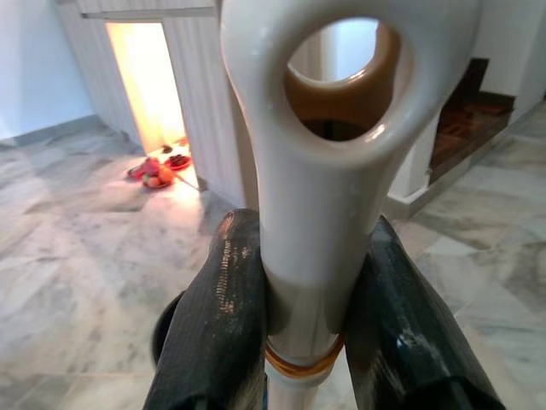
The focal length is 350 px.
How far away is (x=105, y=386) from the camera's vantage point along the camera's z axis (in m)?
0.893

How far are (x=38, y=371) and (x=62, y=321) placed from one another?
155 mm

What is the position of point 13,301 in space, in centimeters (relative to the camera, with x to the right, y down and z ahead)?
(-87.7, 32.4, 115.4)

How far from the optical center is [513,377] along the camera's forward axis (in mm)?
842

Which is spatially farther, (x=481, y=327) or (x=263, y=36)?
(x=481, y=327)

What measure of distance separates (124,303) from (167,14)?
39.07 inches

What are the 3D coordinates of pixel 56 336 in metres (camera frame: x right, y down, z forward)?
(-0.650, 0.391, 1.023)

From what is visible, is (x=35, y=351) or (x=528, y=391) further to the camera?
(x=35, y=351)

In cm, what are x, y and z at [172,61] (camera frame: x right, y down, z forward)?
(-39.2, -54.2, 131.3)

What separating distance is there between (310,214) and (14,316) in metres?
1.379

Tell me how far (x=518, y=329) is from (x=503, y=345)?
0.071m

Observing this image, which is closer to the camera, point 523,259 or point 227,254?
point 227,254

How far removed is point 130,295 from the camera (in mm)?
1129

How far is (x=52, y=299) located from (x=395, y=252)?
1.349 meters

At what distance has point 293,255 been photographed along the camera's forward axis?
6.2cm

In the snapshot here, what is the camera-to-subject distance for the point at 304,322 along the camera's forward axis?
2.94 inches

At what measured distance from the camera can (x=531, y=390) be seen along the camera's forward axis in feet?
2.696

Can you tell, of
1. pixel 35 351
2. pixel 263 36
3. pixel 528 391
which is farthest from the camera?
pixel 35 351

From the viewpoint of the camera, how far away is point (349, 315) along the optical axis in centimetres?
7.5

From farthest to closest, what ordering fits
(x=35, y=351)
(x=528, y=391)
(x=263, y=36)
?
(x=35, y=351)
(x=528, y=391)
(x=263, y=36)

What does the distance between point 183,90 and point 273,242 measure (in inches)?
55.16

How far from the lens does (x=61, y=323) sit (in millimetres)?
1059

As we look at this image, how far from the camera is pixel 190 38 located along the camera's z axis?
1.156 meters
